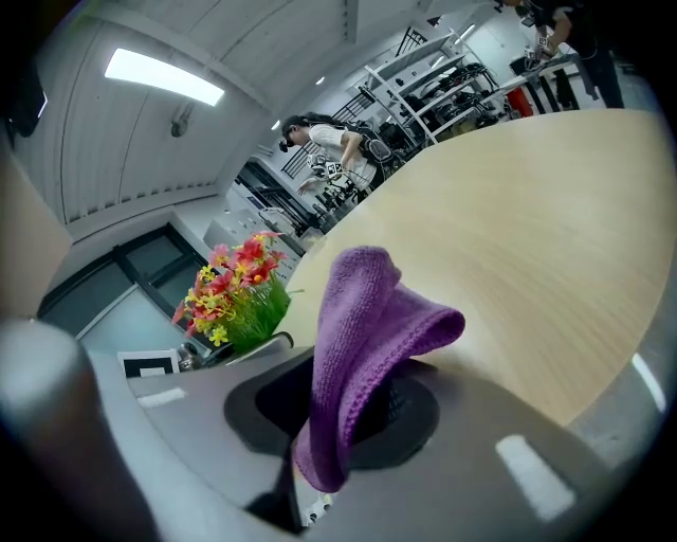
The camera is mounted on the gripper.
Of the surface at (254, 129) and the surface at (474, 296), the more distant from the viewpoint is the surface at (254, 129).
The distance from the camera to the surface at (295, 253) is 2.9 meters.
Taking depth into account, the surface at (295, 253) and the surface at (243, 134) are 2.5 meters apart.
The range from the camera to the surface at (236, 184) is 3.6 meters.
The depth of the surface at (213, 230) is 1.8 meters.
